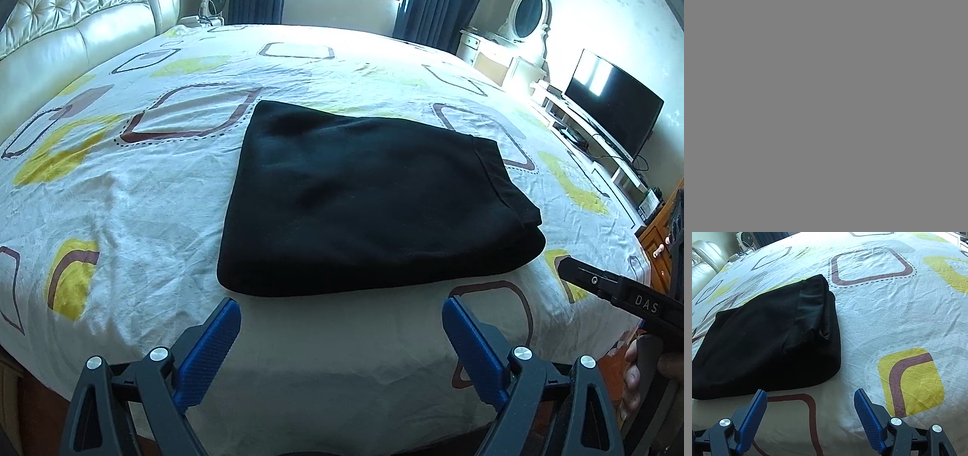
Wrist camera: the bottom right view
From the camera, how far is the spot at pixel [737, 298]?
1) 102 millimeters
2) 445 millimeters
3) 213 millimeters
2) 445 millimeters
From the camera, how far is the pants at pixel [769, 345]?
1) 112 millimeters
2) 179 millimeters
2) 179 millimeters
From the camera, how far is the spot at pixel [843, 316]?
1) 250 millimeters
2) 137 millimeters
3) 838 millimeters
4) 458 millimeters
1) 250 millimeters
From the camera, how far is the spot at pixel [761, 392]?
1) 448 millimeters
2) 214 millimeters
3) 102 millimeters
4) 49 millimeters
3) 102 millimeters
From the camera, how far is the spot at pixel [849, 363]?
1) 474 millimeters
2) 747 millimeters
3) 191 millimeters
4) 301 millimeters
3) 191 millimeters
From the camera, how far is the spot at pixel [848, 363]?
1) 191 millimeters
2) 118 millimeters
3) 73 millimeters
1) 191 millimeters
